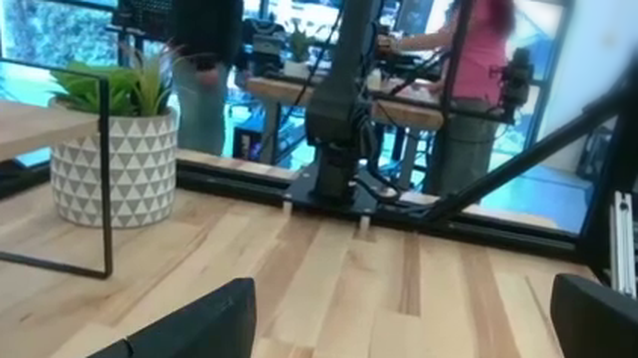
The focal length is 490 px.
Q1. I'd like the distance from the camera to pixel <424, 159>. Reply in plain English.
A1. Roughly 7.1 ft.

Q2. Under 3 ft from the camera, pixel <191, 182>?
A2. yes

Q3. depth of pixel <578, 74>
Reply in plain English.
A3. Estimated at 12.5 ft.

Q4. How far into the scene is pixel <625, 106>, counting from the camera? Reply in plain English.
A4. Depth: 1.9 ft.

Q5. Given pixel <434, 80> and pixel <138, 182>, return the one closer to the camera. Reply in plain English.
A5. It looks like pixel <138, 182> is nearer.

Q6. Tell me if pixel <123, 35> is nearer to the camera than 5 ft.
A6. no

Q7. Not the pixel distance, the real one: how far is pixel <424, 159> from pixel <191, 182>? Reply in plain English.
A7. Just about 5.2 ft.

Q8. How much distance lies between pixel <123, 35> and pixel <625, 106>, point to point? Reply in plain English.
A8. Approximately 12.9 ft.

